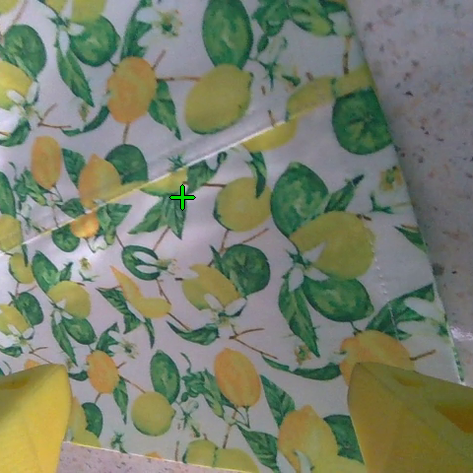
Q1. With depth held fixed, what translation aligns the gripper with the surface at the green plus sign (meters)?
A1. 0.009 m left and 0.023 m up

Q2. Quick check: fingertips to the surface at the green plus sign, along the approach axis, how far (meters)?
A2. 0.068 m

